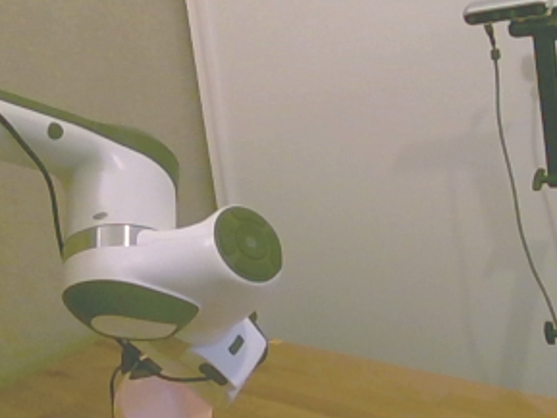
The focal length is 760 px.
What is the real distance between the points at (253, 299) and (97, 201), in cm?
15.1
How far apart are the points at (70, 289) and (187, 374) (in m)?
0.226
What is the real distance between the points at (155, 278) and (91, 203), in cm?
8.5
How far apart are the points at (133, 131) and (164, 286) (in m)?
0.141
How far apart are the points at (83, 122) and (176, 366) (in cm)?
28.8
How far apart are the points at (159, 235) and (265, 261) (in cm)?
8.8
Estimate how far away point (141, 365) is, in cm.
84.1
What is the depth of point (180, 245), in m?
0.600
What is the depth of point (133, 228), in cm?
60.7
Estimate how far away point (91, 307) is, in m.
0.595
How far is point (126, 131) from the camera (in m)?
0.646
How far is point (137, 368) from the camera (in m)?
0.853
